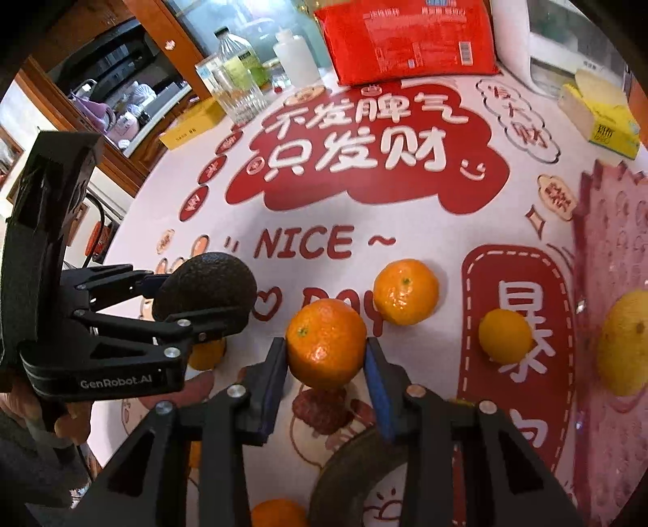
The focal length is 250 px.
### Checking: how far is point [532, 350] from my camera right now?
0.115 metres

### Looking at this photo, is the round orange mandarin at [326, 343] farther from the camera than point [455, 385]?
No

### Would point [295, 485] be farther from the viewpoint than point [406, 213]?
No

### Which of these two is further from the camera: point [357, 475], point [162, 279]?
Point [162, 279]

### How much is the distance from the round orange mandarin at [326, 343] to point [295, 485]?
0.121 metres

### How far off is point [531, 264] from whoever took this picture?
0.136 metres

